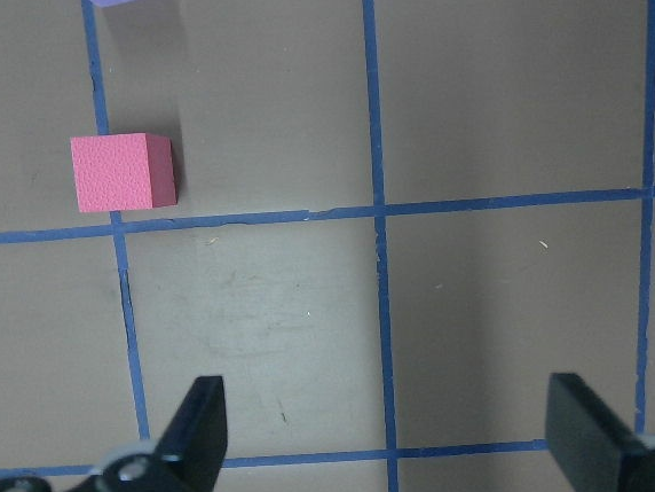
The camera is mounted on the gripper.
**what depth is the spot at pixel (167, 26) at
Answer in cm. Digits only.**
46.7

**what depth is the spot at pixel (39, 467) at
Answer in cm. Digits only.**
53.8

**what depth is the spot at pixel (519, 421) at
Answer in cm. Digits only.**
50.7

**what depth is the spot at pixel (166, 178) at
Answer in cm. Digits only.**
46.4

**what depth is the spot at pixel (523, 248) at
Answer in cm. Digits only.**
48.1

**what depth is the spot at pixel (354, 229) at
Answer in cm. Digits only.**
48.6

